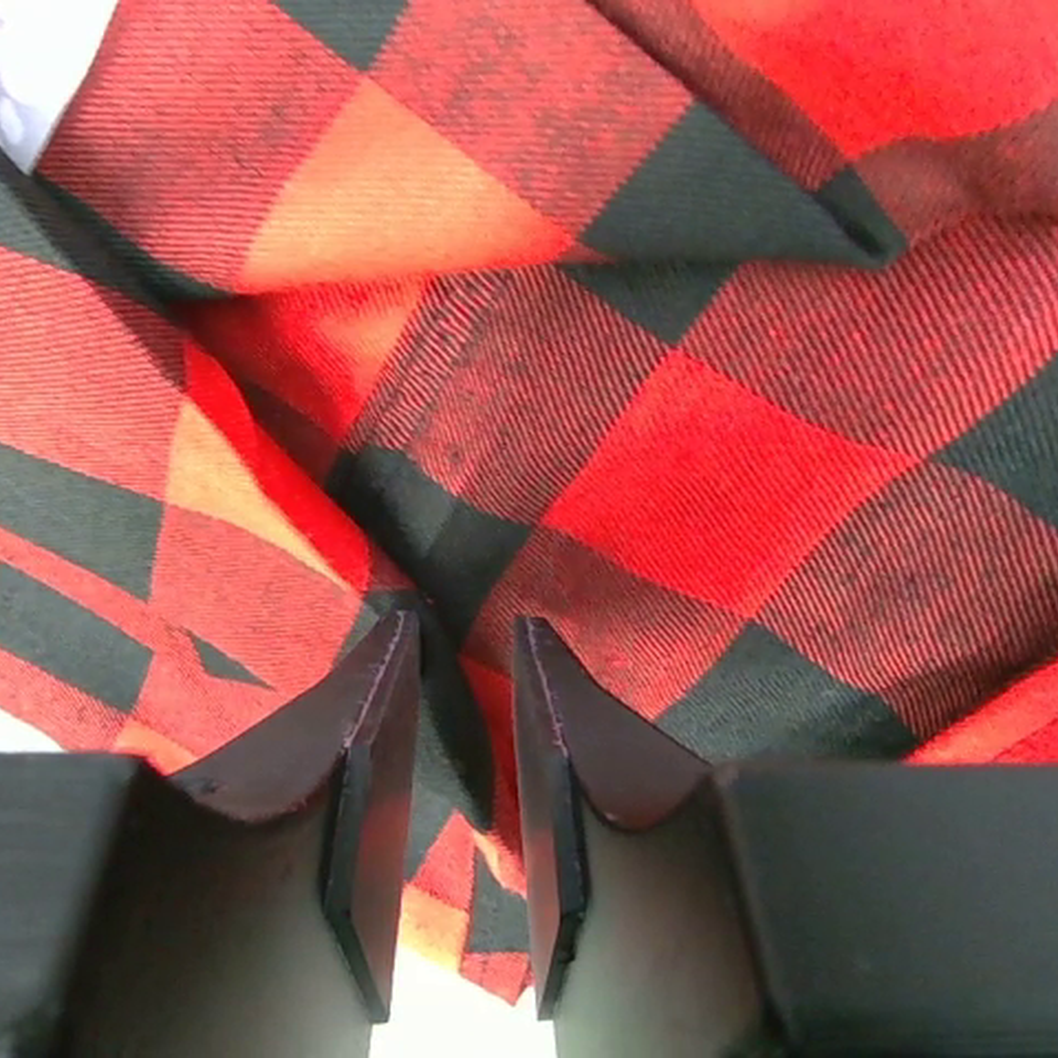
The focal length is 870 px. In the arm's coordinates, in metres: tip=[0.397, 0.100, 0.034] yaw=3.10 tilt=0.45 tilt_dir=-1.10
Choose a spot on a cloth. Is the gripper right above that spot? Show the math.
Cloth: at (721, 336)
Where the gripper would land: (475, 600)
Error right in the picture ≈ 0.036 m
Error up in the picture ≈ 0.055 m
Picture right, in the arm's axes = (cos(yaw), sin(yaw)) = (cos(3.10), sin(3.10)) = (-0.999, 0.042)
Picture up, in the arm's axes = (-sin(yaw), cos(yaw)) = (-0.042, -0.999)
Move = error right × picture right + error up × picture up = 0.036 × (-0.999, 0.042) + 0.055 × (-0.042, -0.999) = (-0.038, -0.053) m
Goal = tip + move = (0.397, 0.100) + (-0.038, -0.053) = (0.359, 0.047) m
Length of the move = √((-0.038)² + (-0.053)²) = 0.065 m
Lined up (within 0.02 m)? 0.065 ≥ 0.02, so no
